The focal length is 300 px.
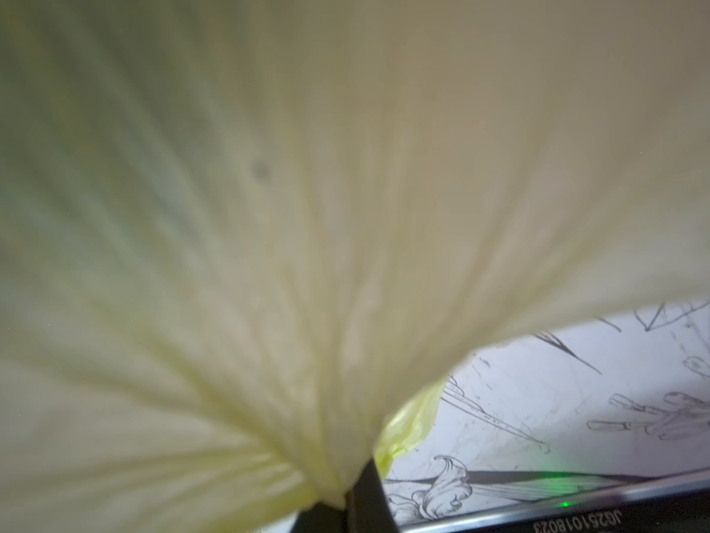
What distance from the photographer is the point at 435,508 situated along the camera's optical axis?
0.195m

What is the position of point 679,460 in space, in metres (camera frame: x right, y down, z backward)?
(0.163, 0.091, -0.159)

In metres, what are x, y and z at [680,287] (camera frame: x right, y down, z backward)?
(0.138, 0.008, -0.133)

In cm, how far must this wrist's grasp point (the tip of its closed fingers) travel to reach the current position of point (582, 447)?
14.8

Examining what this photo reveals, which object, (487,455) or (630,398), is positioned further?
(487,455)

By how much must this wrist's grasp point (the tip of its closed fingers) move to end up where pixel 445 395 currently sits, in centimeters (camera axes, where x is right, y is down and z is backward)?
(5.3, 1.6, -7.1)

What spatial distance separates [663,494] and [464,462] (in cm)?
10.0

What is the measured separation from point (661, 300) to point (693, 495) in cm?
10.8

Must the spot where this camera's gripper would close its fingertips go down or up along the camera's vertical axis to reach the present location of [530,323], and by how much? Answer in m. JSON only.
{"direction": "up", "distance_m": 0.024}

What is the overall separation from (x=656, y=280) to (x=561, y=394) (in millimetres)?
65

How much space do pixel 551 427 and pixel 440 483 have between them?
7.2 cm

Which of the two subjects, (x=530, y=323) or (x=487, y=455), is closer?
(x=530, y=323)

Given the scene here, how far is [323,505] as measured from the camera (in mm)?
63

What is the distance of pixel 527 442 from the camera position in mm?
169

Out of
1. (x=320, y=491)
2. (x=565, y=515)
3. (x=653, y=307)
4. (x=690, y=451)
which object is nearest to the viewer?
(x=320, y=491)

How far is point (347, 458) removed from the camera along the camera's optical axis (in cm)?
7.6

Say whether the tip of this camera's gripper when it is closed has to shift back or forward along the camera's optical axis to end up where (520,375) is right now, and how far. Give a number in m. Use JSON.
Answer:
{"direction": "forward", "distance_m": 0.061}

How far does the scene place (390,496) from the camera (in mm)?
198

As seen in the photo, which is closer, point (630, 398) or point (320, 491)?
point (320, 491)

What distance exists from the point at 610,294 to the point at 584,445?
0.268 ft

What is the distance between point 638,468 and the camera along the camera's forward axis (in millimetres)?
164

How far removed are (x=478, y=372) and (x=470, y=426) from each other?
0.111 feet

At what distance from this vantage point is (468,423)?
6.72 inches

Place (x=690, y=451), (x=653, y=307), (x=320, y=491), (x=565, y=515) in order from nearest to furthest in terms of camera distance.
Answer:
(x=320, y=491), (x=653, y=307), (x=690, y=451), (x=565, y=515)

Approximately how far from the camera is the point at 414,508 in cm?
19.9

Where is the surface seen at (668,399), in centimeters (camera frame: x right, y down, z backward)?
(14.9, 5.9, -15.0)

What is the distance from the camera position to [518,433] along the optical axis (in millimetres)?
168
